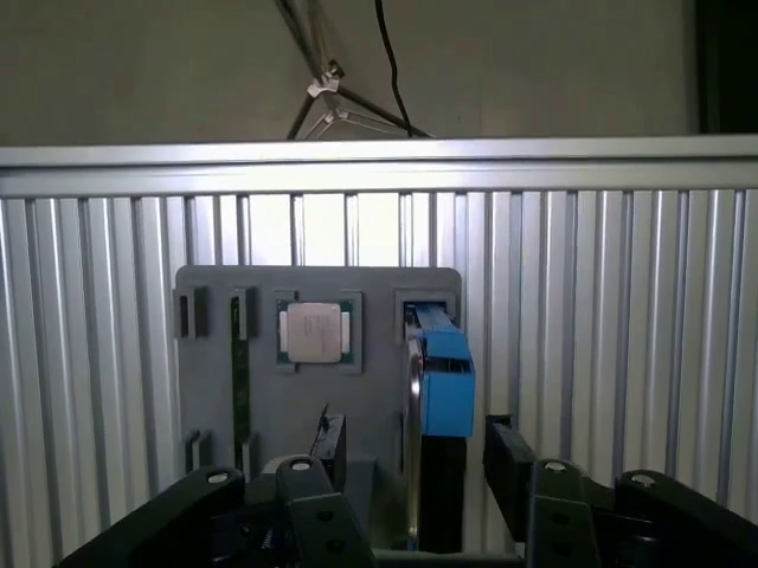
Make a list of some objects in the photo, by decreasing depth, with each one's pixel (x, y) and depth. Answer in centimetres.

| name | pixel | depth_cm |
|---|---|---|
| gray plastic tray | [238, 397] | 32.6 |
| blue and black device | [448, 380] | 18.8 |

